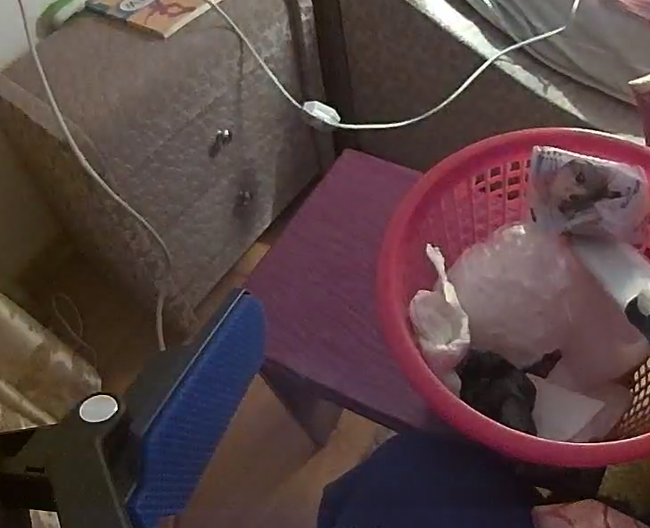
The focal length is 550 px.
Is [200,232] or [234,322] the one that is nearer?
[234,322]

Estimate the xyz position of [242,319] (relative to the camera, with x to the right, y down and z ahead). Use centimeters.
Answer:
(-1.7, 1.2, 11.2)

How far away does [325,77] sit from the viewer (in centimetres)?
93.0

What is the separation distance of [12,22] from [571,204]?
90.2 centimetres

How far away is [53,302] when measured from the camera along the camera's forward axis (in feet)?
3.26

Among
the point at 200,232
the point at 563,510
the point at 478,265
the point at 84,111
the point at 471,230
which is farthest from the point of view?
the point at 200,232

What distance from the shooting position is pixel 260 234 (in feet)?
3.22

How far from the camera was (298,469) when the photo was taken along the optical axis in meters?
0.79

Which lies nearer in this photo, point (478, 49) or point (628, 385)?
point (628, 385)

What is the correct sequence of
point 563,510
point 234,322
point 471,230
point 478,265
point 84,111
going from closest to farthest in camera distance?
point 234,322 < point 563,510 < point 478,265 < point 471,230 < point 84,111

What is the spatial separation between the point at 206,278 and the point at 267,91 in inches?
12.56

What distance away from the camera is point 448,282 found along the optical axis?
0.941 ft

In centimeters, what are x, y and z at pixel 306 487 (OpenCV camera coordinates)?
(-4.2, 33.1, 77.5)

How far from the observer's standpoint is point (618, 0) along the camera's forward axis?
604mm

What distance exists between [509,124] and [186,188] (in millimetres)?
492

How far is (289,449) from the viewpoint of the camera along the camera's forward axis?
81.4 cm

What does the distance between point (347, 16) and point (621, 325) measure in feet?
2.25

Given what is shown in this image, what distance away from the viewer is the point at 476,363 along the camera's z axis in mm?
299

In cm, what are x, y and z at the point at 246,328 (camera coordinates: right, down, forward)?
(-1.6, 1.3, 11.3)

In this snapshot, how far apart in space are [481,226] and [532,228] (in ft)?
0.16

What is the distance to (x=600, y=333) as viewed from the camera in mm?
304

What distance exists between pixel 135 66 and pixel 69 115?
11.5cm
